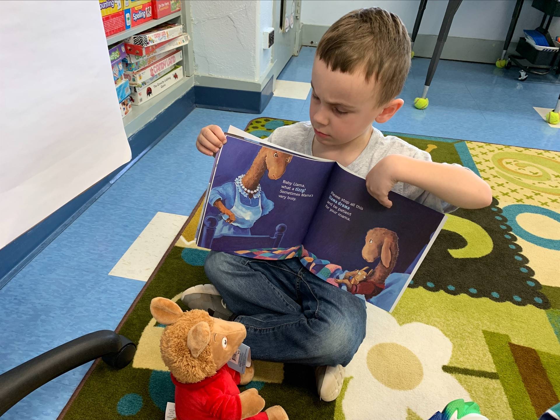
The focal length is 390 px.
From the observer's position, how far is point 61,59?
349 mm

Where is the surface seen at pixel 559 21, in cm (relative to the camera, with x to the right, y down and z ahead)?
(183, -123, 256)

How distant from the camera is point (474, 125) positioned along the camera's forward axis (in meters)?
1.82

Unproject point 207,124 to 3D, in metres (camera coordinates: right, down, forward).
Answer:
(-0.31, -0.36, 1.67)

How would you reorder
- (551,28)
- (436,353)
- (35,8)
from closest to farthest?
(35,8) → (436,353) → (551,28)

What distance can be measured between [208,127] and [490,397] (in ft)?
2.28

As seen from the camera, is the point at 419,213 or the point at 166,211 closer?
the point at 419,213

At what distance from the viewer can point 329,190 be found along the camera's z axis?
0.65m

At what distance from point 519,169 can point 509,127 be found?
45 cm

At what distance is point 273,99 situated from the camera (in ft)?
6.35

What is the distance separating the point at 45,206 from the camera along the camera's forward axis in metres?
0.39

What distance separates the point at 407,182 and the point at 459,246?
0.63m

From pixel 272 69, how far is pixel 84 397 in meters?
1.62

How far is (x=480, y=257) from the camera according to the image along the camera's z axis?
41.2 inches

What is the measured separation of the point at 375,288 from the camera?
67 centimetres

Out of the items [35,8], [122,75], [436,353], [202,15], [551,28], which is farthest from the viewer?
[551,28]

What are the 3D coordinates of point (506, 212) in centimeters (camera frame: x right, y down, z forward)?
(71, 1, 123)

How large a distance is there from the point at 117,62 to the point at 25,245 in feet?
2.10

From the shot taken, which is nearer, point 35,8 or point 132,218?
point 35,8

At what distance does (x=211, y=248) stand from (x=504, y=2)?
2870 mm

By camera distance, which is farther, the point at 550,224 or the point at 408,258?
the point at 550,224

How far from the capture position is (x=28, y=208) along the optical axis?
371 millimetres

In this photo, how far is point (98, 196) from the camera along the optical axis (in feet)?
3.80
